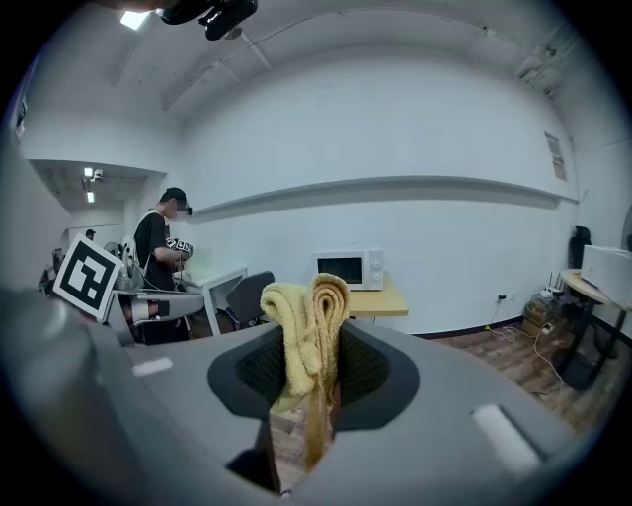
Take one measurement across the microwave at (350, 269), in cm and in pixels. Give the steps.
Physical size ≈ 42.0 cm
Edge pixels: (314, 269), (383, 269)
Size in pixels = 383 − 314 = 69 px
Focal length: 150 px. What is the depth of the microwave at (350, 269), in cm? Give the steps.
Depth = focal length × physical size ÷ size in pixels = 150 × 42.0 ÷ 69 = 91.3 cm
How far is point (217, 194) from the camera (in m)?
1.497
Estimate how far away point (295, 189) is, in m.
1.282
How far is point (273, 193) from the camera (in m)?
1.360
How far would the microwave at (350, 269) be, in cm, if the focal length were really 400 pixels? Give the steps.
Depth = focal length × physical size ÷ size in pixels = 400 × 42.0 ÷ 69 = 243.5 cm
